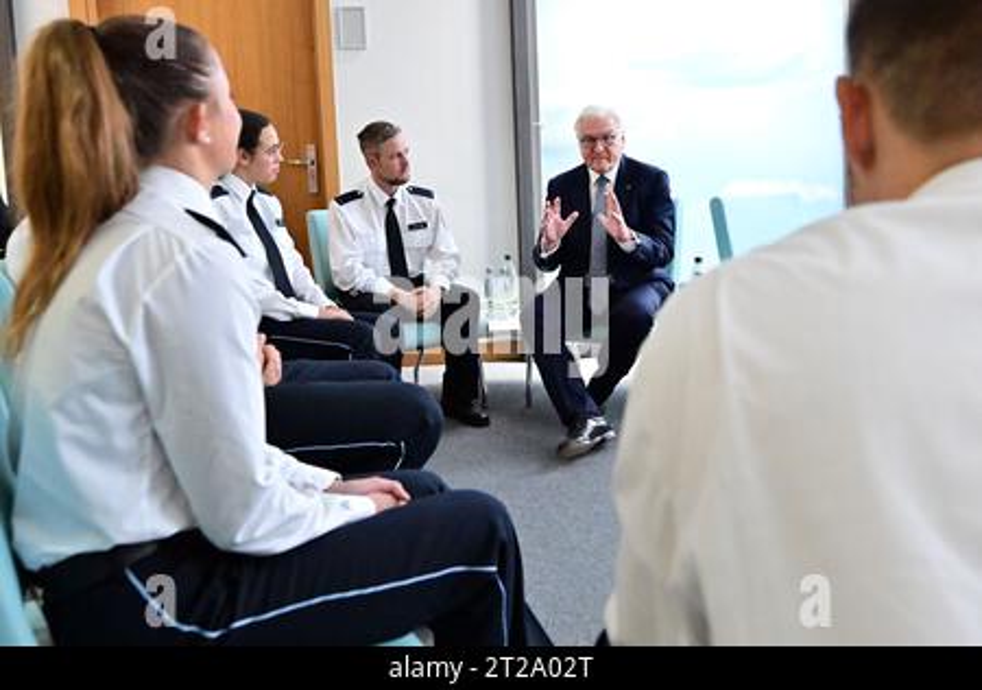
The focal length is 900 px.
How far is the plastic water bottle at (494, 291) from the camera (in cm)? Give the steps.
Opposite edges: (493, 268), (493, 315)
Actual span ~ 24.4 cm
Apparent span = 315 - 268 = 47 px
Depth = focal length * actual span / apparent span = 900 * 24.4 / 47 = 467.2 cm
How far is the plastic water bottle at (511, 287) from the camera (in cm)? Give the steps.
Opposite edges: (508, 253), (513, 313)
Actual span ~ 30.9 cm
Apparent span = sqrt((513 - 508)**2 + (313 - 253)**2) = 60 px
Depth = focal length * actual span / apparent span = 900 * 30.9 / 60 = 463.5 cm
